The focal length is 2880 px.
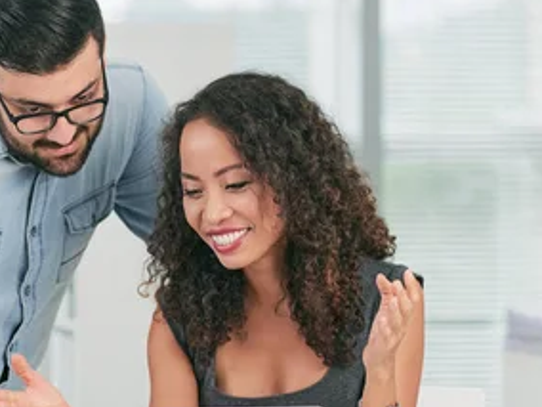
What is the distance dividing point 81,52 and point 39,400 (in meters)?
0.48

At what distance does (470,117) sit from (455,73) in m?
0.15

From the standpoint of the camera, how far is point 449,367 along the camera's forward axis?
9.04m

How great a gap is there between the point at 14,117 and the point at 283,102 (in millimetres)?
512

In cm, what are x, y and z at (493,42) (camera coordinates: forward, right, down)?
(904, 70, -50)

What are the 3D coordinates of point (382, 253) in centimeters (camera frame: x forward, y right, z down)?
(448, 17, 8)

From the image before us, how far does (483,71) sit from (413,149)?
329mm

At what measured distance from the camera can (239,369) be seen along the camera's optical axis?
14.2 feet

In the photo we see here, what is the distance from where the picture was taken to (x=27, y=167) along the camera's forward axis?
4144 mm

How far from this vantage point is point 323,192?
4279 millimetres

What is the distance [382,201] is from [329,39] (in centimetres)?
54

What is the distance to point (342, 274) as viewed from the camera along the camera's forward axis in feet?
14.1

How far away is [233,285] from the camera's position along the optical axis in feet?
14.2

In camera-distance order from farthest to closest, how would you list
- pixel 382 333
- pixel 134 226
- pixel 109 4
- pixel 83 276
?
pixel 109 4 → pixel 83 276 → pixel 134 226 → pixel 382 333

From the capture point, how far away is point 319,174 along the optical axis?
4.28m

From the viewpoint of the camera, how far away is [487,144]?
9075mm

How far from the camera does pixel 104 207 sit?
4.42 meters

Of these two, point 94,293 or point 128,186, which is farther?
point 94,293

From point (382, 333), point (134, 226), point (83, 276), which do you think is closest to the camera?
point (382, 333)

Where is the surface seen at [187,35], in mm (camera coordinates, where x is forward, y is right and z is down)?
(6535, -188, -381)

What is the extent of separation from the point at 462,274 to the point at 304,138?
16.0 ft

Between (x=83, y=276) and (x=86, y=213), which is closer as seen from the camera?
(x=86, y=213)

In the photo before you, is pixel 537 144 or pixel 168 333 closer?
pixel 168 333
